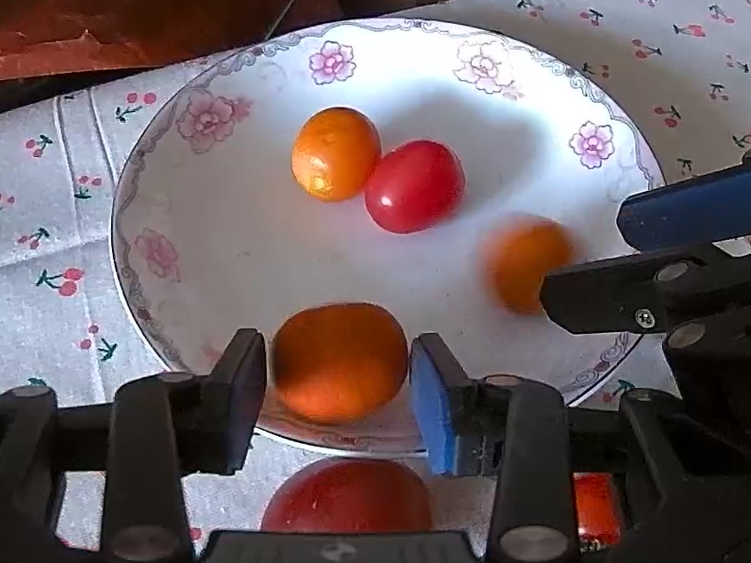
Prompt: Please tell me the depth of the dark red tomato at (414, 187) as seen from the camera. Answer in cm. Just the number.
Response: 21.4

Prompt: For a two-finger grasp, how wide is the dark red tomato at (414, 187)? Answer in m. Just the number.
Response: 0.034

